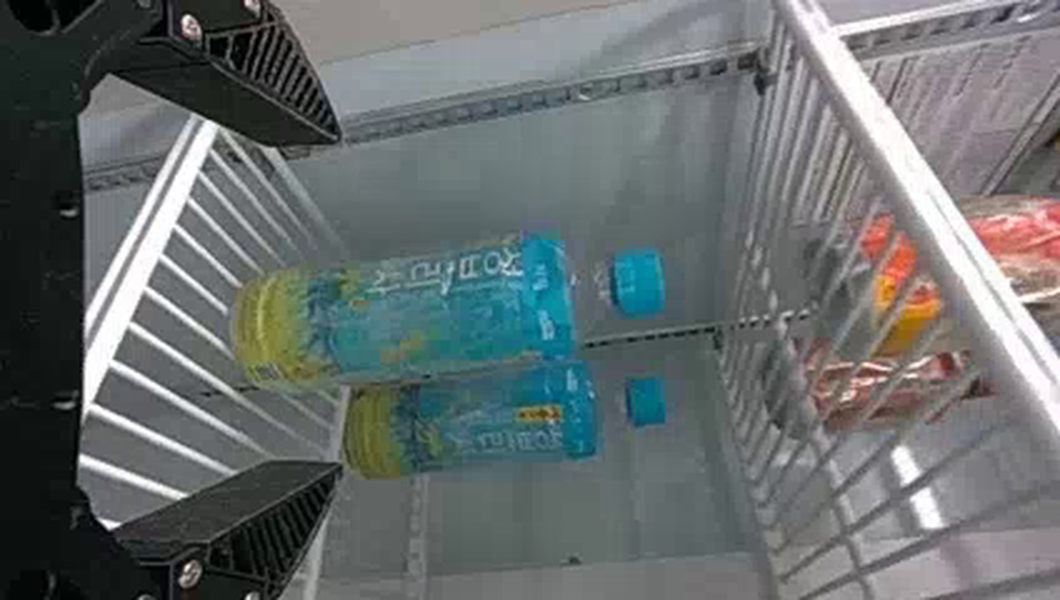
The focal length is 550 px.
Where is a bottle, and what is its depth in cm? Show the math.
Pixel: (398, 318)
Edges: (233, 339), (661, 280)
Size in pixels = √((661 − 233)² + (339 − 280)²) = 432 px
Actual size ≈ 20.3 cm
Distance from the camera = focal length × actual size / size in pixels = 550 × 20.3 / 432 = 25.8 cm
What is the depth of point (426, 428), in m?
0.339
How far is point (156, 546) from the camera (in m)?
0.102
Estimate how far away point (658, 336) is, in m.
0.515
